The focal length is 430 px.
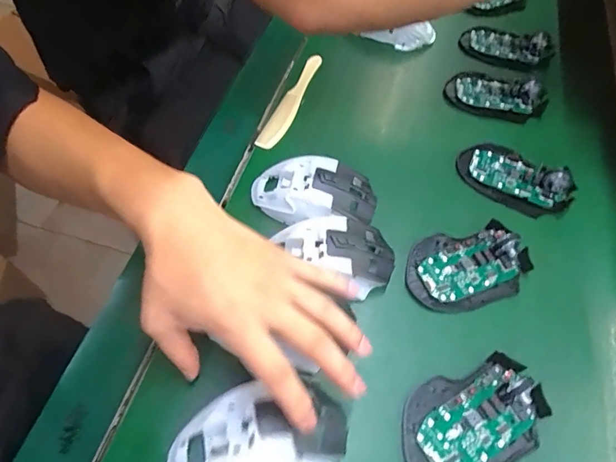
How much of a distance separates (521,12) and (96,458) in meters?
0.73

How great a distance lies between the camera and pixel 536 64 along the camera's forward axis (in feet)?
1.82

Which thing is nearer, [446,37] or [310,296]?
[310,296]

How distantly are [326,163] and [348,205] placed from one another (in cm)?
4.6

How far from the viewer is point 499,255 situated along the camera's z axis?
391mm

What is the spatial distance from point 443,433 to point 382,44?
18.54 inches

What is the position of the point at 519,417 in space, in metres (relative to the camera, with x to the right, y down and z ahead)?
(0.156, 0.138, 0.321)

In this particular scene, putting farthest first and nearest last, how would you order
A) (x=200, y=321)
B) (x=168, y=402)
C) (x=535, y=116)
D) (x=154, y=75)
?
(x=154, y=75)
(x=535, y=116)
(x=168, y=402)
(x=200, y=321)

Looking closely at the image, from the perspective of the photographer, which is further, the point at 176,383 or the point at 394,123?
the point at 394,123

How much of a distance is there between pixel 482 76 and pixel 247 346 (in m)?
0.46

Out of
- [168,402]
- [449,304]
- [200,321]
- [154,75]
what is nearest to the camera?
[200,321]

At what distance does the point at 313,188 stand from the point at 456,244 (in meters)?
0.14

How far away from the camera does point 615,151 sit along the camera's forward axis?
1.584ft

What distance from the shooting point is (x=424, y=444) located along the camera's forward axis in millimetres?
311

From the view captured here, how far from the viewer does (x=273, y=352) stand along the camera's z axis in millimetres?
264

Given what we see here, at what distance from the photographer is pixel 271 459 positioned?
0.27 meters

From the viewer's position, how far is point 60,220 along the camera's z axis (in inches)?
49.64

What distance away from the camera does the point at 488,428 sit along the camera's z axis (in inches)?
12.53

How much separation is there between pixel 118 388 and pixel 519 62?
1.903ft

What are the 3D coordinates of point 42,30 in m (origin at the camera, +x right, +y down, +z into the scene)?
(-0.384, -0.290, 0.627)

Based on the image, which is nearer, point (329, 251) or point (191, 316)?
point (191, 316)

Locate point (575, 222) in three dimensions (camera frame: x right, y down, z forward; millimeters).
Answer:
(263, -9, 429)

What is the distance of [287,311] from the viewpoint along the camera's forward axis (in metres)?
0.28
